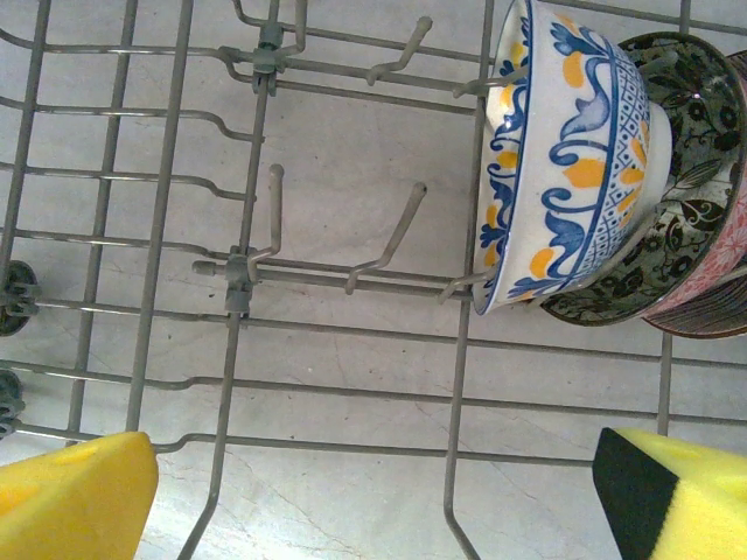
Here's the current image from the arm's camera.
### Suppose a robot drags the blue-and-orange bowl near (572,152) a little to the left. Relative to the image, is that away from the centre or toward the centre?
Toward the centre.

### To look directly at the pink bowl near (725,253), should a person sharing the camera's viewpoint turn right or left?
Right.

